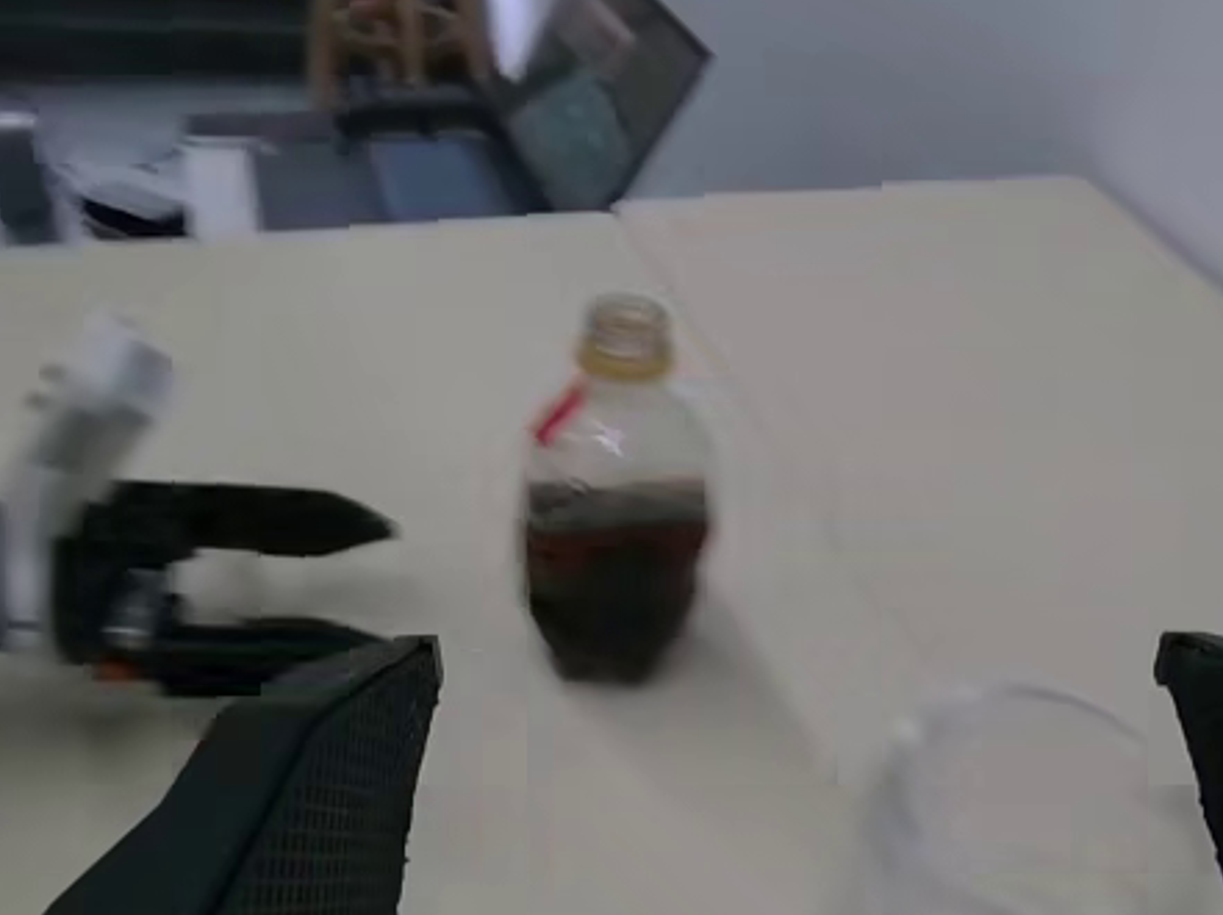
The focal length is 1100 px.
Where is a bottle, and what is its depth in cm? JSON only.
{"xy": [614, 519], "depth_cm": 37.1}
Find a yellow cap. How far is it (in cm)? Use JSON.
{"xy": [628, 342], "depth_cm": 36.3}
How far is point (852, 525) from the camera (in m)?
0.510
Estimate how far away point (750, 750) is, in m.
0.406
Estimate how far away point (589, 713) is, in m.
0.409
